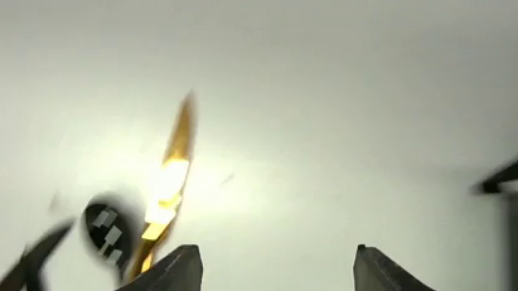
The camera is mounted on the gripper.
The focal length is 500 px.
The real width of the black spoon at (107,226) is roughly 3 centimeters.
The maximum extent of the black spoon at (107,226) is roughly 6 centimeters.
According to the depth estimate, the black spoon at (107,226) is 37 centimeters from the camera.
